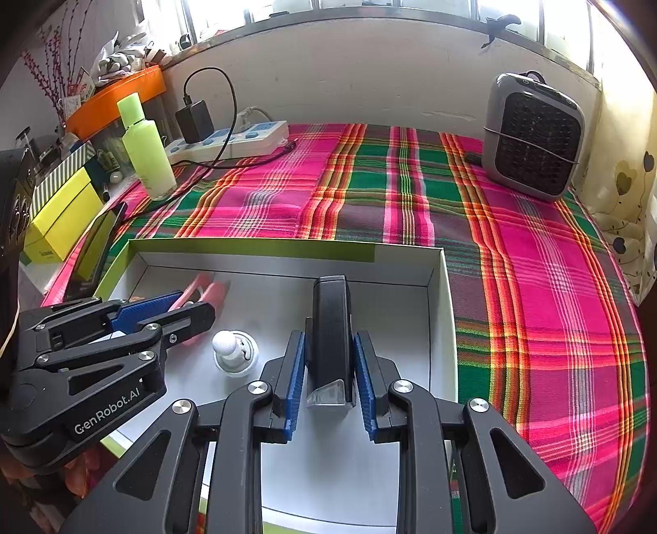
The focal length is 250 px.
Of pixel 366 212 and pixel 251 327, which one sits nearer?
pixel 251 327

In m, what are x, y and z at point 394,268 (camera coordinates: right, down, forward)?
(0.039, -0.004, 0.143)

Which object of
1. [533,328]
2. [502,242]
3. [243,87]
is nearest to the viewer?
[533,328]

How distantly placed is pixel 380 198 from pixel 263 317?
14.3 cm

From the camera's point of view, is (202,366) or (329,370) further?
(202,366)

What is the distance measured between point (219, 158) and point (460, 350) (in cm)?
36.2

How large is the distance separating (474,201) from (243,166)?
267 millimetres

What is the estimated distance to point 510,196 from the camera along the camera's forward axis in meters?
0.209

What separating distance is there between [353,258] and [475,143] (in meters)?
0.319

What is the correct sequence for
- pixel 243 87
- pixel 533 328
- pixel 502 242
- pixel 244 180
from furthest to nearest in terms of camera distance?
pixel 243 87 > pixel 244 180 > pixel 502 242 > pixel 533 328

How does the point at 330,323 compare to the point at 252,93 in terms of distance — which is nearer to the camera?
the point at 330,323

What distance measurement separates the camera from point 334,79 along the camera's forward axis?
1.172ft

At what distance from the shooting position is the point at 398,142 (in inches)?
11.61

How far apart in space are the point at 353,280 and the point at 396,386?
8.7cm

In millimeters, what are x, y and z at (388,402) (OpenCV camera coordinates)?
(21, 42, 75)

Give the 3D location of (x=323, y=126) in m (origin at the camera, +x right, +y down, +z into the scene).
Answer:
(-0.005, -0.235, 0.351)

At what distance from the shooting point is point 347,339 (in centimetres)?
10.6

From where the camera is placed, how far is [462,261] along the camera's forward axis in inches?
6.44

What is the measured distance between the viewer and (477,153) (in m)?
0.266

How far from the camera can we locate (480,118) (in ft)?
1.090

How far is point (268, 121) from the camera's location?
0.372 m

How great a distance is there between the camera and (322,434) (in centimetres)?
10.7

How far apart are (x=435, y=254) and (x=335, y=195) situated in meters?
0.123
